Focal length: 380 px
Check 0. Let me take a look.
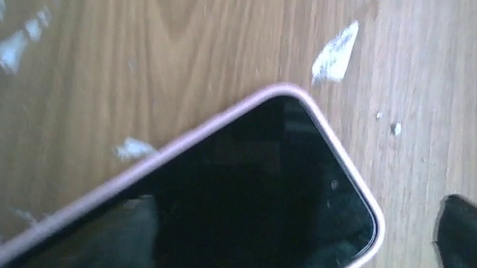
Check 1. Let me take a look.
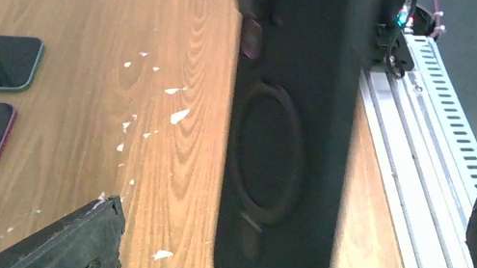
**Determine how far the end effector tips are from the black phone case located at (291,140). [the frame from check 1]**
The separation between the fingertips and the black phone case located at (291,140) measures 0.04m.

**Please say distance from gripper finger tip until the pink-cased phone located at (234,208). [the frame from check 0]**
Measured at the fingertips, my distance to the pink-cased phone located at (234,208) is 0.05m.

